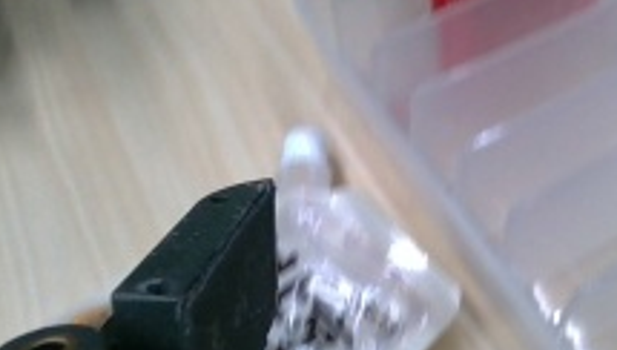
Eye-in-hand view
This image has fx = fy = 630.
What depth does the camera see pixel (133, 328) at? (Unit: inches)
2.8
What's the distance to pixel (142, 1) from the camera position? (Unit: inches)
13.0
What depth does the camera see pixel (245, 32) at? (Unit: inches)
12.0
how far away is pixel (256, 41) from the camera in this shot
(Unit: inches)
11.8
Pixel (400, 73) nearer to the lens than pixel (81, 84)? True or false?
true
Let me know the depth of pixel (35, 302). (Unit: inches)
9.5
